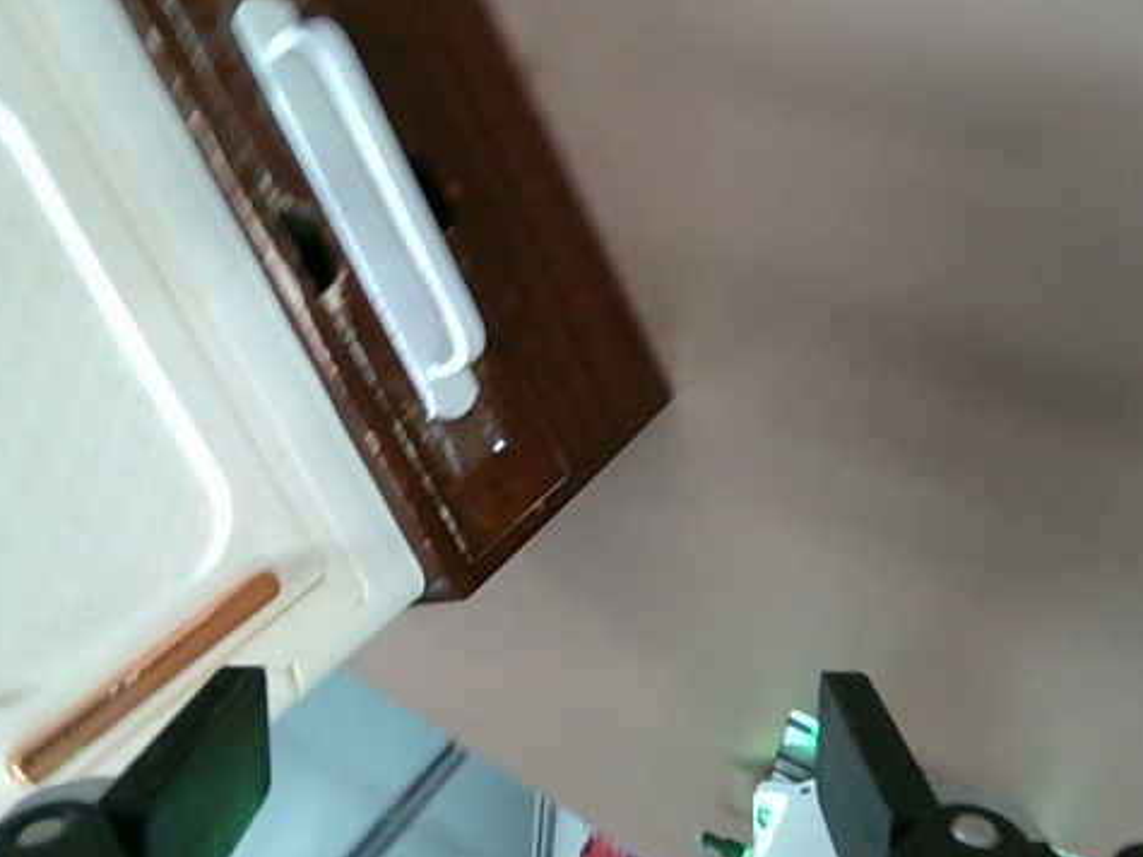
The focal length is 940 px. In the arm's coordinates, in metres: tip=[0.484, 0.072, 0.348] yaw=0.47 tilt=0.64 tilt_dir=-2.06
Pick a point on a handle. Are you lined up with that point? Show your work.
Handle: pixel (306, 68)
Going straight down, the gripper lands at: (969, 126)
Error right in the picture ~ -0.249 m
Error up in the picture ~ 0.030 m
Picture right, in the arm's axes = (cos(yaw), sin(yaw)) = (cos(0.47), sin(0.47)) = (0.892, 0.453)
Picture up, in the arm's axes = (-sin(yaw), cos(yaw)) = (-0.453, 0.892)
Move = error right * picture right + error up * picture up = -0.249 * (0.892, 0.453) + 0.030 * (-0.453, 0.892) = (-0.236, -0.086) m
Goal = tip + move = (0.484, 0.072) + (-0.236, -0.086) = (0.248, -0.014) m
Length of the move = sqrt((-0.236)**2 + (-0.086)**2) = 0.251 m
Lined up (within 0.02 m)? 0.251 >= 0.02, so no
